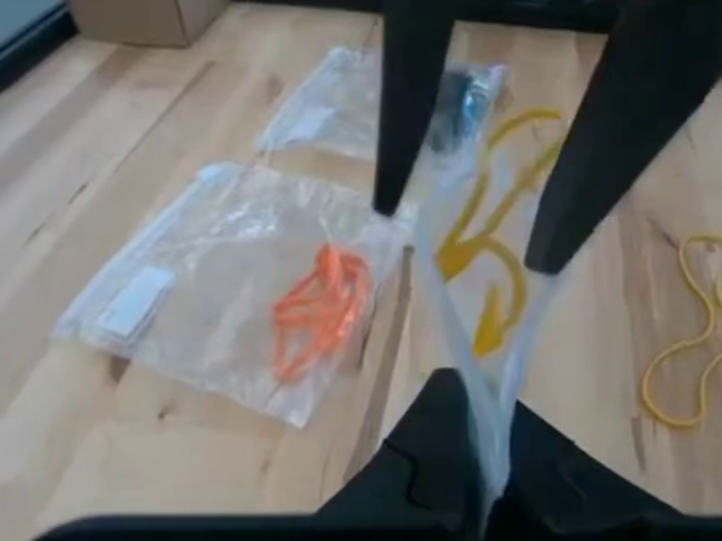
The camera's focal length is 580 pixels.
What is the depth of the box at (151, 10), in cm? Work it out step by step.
Real size ~ 12.6 cm
Opposite edges: (71, 10), (220, 10)
Apparent size = 220 - 71 = 149 px
Distance = focal length * real size / apparent size = 580 * 12.6 / 149 = 49.0 cm
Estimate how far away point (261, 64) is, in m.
0.491
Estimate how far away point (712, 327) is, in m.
0.310
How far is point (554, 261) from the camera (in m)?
0.095
